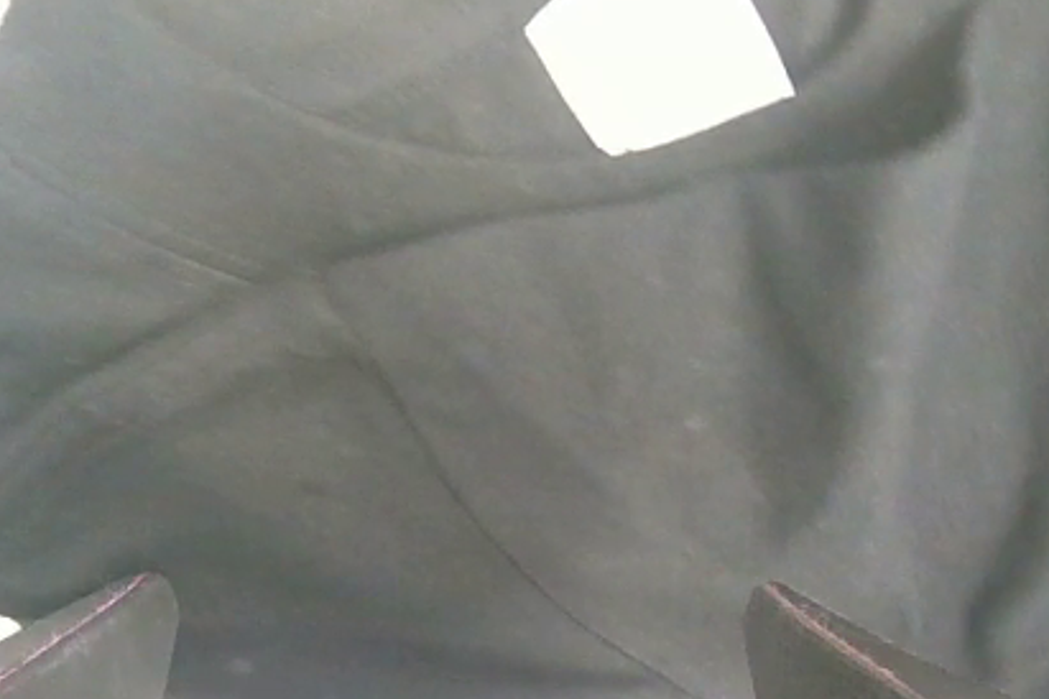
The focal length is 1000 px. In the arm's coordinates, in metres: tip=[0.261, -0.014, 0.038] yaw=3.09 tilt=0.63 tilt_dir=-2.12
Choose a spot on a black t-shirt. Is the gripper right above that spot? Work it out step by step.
Black t-shirt: at (266, 297)
Where the gripper would land: (406, 545)
Offset right in the image: about -0.021 m
Offset up in the image: about 0.043 m
Image right, in the arm's axes = (cos(yaw), sin(yaw)) = (cos(3.09), sin(3.09)) = (-0.999, 0.052)
Image up, in the arm's axes = (-sin(yaw), cos(yaw)) = (-0.052, -0.999)
Move = offset right * image right + offset up * image up = -0.021 * (-0.999, 0.052) + 0.043 * (-0.052, -0.999) = (0.019, -0.044) m
New position = tip + move = (0.261, -0.014) + (0.019, -0.044) = (0.280, -0.058) m
Length of the move = sqrt(0.019^2 + (-0.044)^2) = 0.048 m
Lined up (within 0.02 m)? 0.048 >= 0.02, so no
